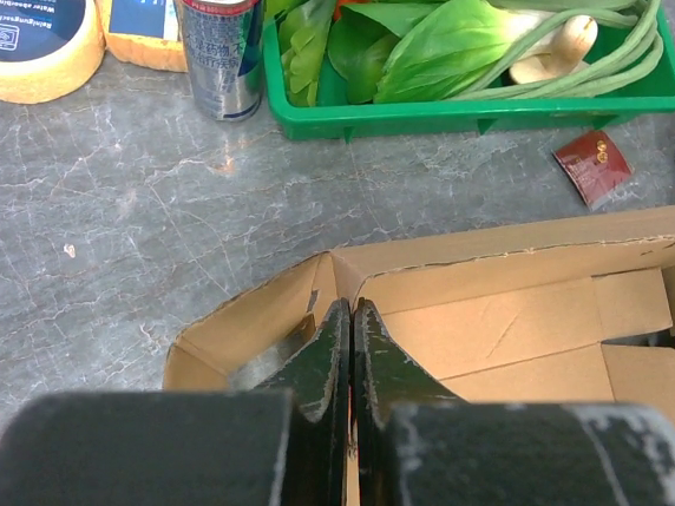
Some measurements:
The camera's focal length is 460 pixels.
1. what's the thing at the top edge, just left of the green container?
a silver and blue can
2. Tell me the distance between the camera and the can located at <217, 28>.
26.8 cm
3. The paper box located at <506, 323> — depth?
36.9 cm
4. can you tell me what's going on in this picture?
a dark gripper is over an open cardboard box on a grey marbled surface, with a can, a green container of leafy vegetables, a small dark red packet and some yellowish labelled items nearby.
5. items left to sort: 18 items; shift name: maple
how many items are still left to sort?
18 items
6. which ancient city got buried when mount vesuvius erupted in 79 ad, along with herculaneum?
pompeii was buried in that eruption.
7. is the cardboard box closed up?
no, it's open at the top.
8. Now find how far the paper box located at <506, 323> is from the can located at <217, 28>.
29.6 cm
